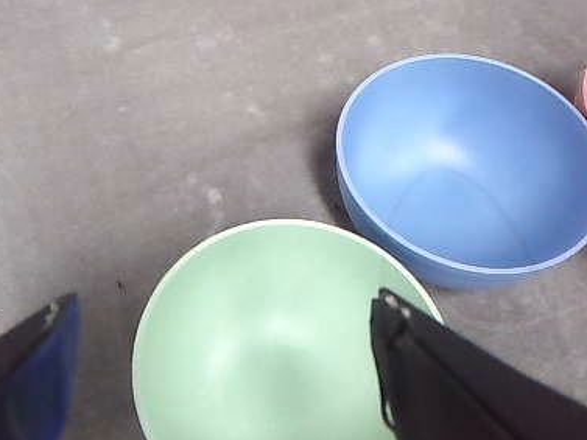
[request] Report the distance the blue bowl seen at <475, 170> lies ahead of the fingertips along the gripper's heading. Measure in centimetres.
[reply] ~31.5 cm
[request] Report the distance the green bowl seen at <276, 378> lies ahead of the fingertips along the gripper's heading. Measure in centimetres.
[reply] ~20.5 cm
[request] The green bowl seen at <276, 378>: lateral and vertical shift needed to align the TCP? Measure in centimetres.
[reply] right: 2.7 cm, down: 16.8 cm
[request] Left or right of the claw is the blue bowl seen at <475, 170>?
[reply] right
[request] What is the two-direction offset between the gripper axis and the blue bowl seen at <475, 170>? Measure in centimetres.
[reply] right: 16.1 cm, down: 8.8 cm
